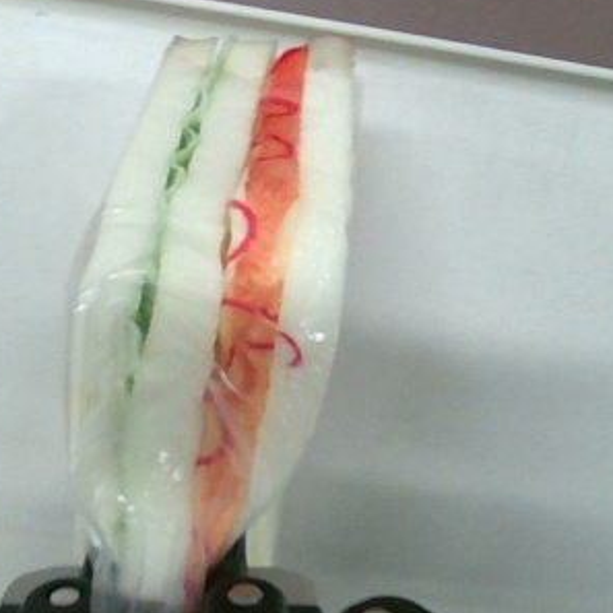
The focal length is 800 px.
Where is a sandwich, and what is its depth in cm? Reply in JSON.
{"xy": [217, 298], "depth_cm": 14.9}
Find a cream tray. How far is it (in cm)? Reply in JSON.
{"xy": [605, 351], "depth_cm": 26.7}
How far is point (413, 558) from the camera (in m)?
0.275
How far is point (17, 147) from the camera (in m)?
0.262
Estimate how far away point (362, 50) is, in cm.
25.8
